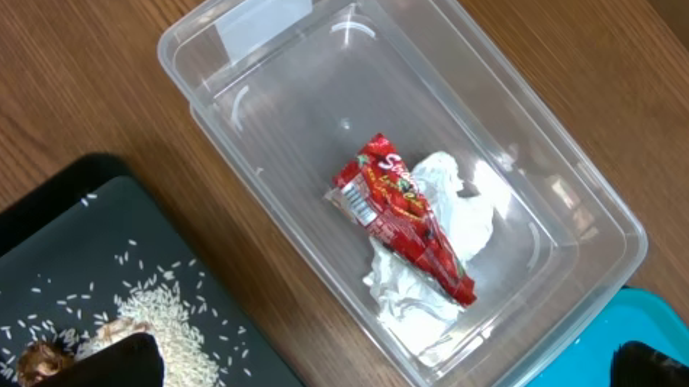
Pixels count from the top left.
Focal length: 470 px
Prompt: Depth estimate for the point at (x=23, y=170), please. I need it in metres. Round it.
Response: The camera is 0.39 metres from the point at (x=23, y=170).

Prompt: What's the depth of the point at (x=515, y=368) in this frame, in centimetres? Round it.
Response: Looks like 29 centimetres.

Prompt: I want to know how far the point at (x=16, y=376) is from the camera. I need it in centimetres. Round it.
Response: About 37 centimetres from the camera.

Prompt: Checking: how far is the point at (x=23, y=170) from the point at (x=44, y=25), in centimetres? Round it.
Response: Approximately 12 centimetres.

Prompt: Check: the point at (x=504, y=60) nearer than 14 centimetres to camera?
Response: No

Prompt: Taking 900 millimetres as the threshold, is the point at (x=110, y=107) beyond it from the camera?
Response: No

